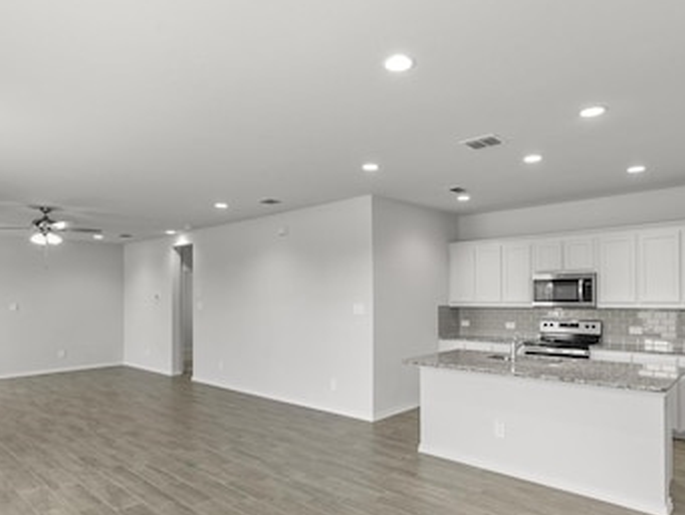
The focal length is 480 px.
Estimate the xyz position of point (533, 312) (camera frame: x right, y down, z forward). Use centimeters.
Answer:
(258, 75, 625)

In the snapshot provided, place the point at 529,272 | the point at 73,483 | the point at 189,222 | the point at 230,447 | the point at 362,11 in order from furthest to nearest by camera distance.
the point at 189,222
the point at 529,272
the point at 230,447
the point at 73,483
the point at 362,11

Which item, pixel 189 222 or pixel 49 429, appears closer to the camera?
pixel 49 429

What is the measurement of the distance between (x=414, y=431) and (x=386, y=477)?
135cm

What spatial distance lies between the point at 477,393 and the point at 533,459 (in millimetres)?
678

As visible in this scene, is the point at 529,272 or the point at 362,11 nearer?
the point at 362,11

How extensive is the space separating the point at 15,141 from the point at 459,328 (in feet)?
18.3

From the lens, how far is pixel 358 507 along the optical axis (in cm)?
336

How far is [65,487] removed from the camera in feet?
12.7

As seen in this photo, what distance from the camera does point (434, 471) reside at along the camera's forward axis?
156 inches

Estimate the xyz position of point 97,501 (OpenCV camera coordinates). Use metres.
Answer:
(-1.78, 1.81, 3.60)

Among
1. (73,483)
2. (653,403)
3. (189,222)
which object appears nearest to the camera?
(653,403)

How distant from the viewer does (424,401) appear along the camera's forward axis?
14.7 feet

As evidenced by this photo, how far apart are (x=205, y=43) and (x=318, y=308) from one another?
14.1 feet

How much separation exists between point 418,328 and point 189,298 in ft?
23.8

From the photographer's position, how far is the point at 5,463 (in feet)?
14.7

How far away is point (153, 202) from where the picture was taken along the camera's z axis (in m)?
6.10

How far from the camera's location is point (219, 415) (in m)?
6.02

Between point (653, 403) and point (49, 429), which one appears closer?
point (653, 403)

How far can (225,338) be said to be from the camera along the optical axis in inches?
305

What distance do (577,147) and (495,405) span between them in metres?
2.25

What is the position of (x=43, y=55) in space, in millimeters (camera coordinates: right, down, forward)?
(-1439, -974, 2466)

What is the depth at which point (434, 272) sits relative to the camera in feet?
21.8
